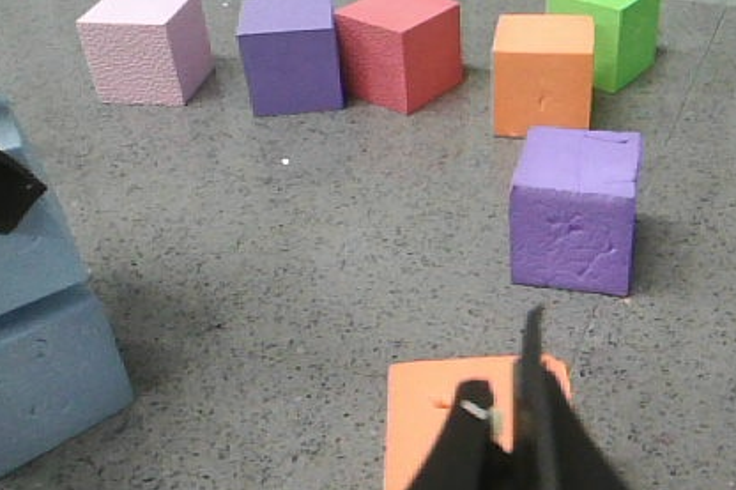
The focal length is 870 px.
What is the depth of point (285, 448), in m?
0.355
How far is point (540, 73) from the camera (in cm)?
53.2
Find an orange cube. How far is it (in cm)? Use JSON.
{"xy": [544, 52], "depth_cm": 52.5}
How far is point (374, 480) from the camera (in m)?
0.341
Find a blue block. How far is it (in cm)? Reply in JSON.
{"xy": [32, 375], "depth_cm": 33.8}
